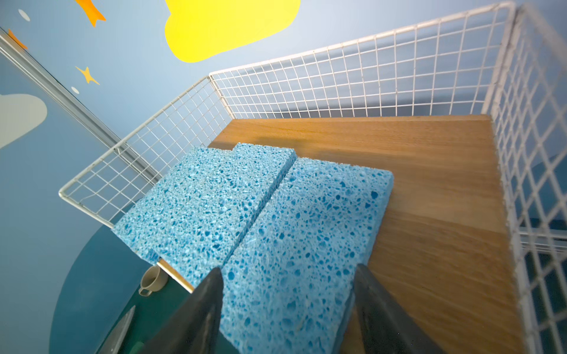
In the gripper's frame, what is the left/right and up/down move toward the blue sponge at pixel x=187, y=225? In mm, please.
Go 78 millimetres left and 23 millimetres down.
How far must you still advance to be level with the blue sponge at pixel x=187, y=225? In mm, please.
60 millimetres forward.
